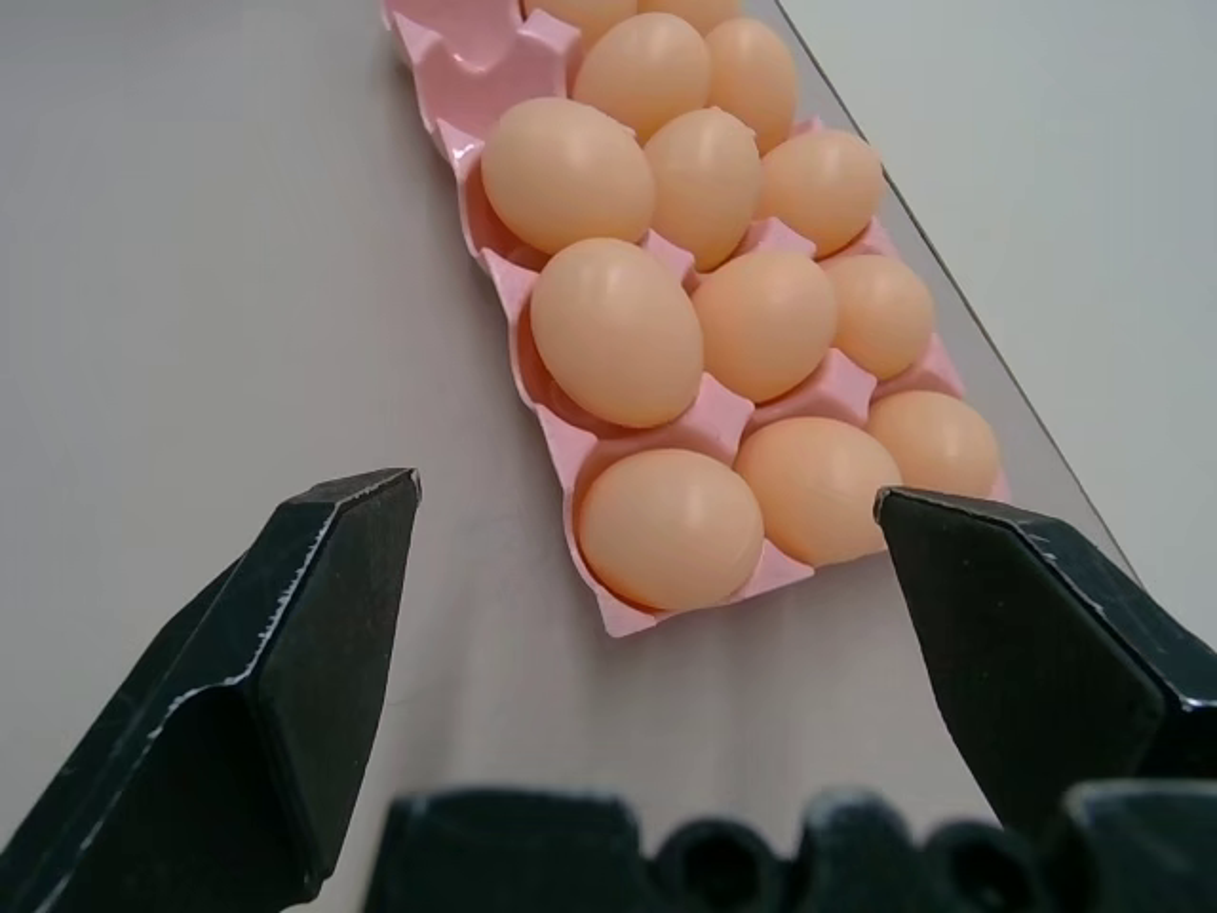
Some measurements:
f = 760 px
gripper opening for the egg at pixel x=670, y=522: 43 mm
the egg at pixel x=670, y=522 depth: 170 mm
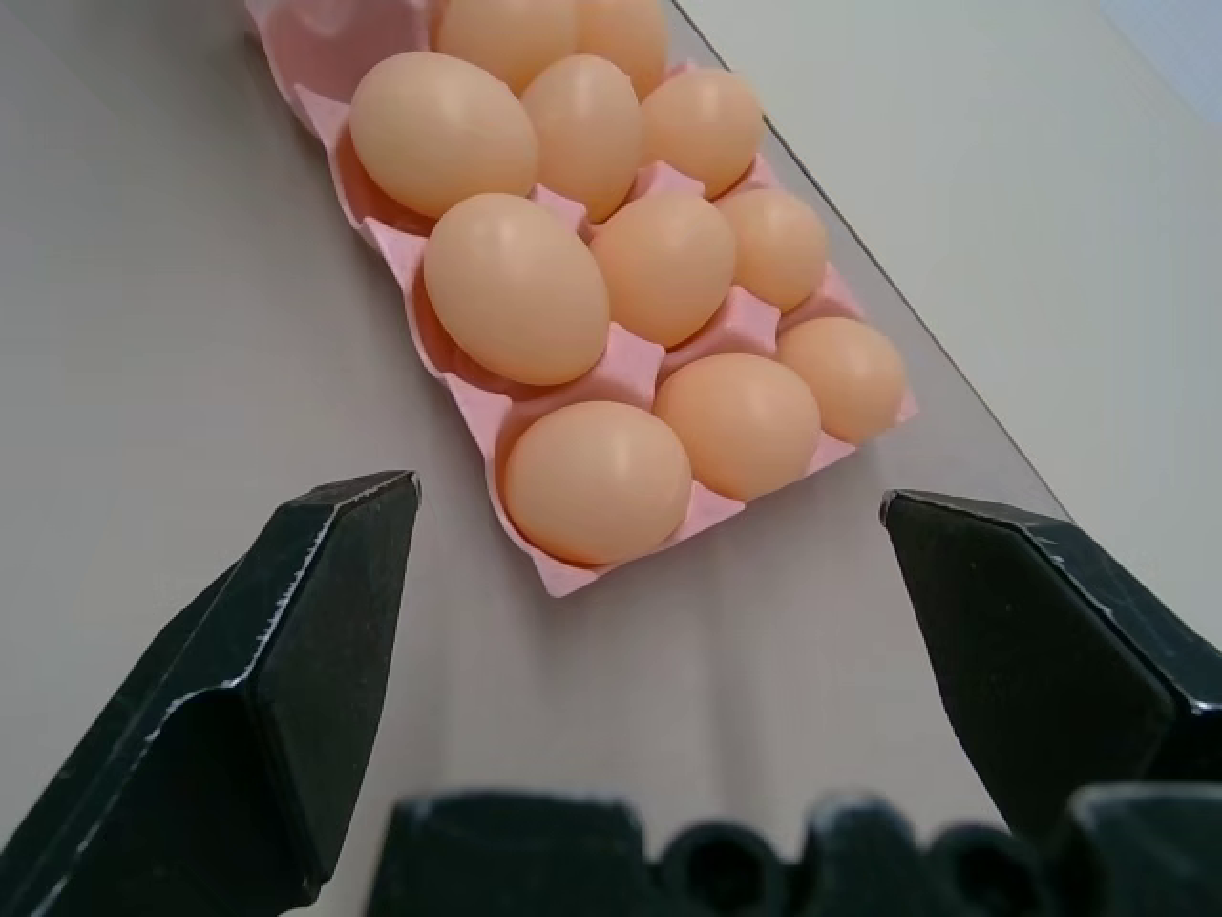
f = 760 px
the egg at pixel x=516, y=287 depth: 172 mm
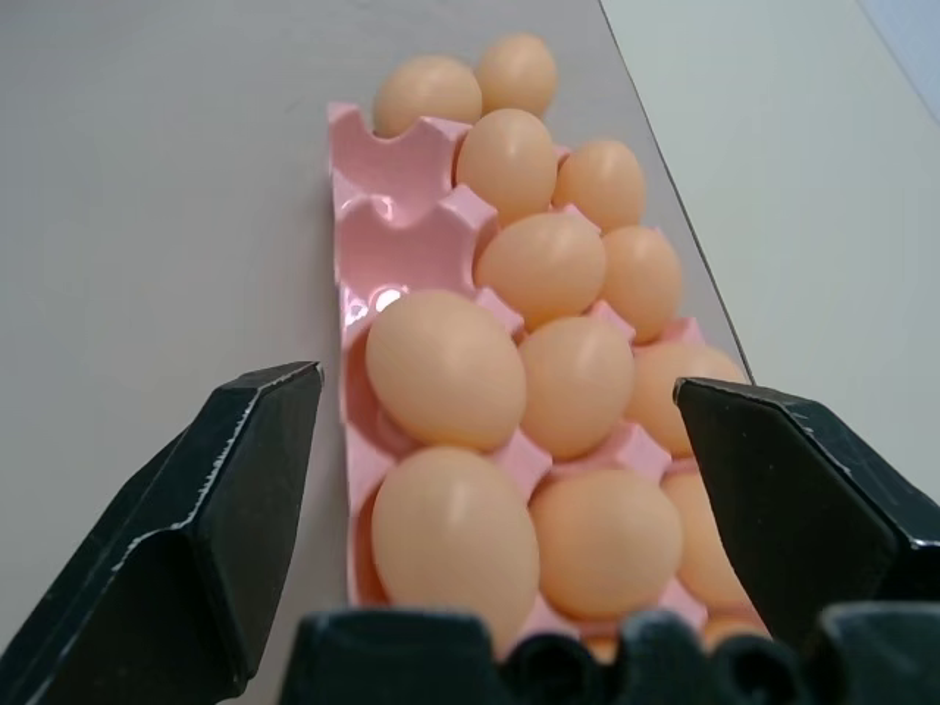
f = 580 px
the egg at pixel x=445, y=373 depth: 150 mm
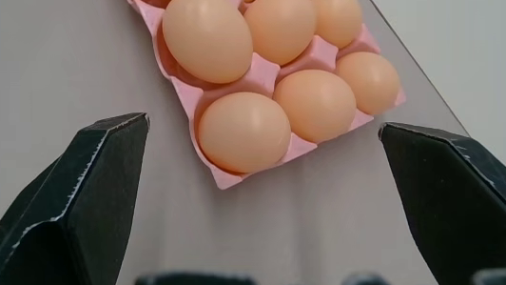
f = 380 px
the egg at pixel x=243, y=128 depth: 169 mm
